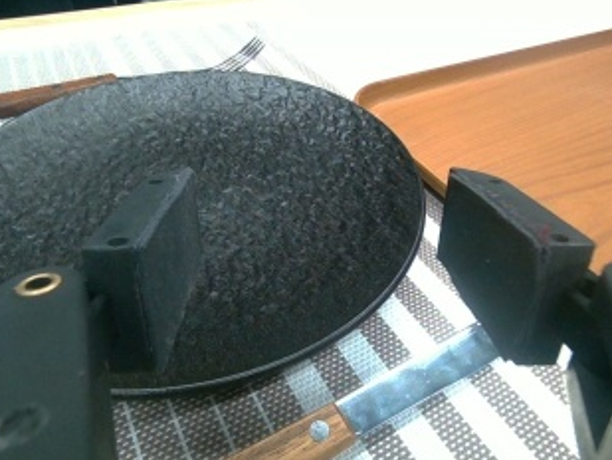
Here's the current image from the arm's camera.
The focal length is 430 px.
Along the viewing direction, how far away is pixel <541, 355>?
Answer: Around 3.3 inches.
Along the viewing direction, how far away is pixel <284, 197>?
Answer: Around 8.2 inches.
Along the viewing direction, how far away is pixel <468, 157>?
Answer: Around 9.6 inches.
Along the viewing direction, how far away is pixel <563, 411>?
Answer: Around 5.9 inches.
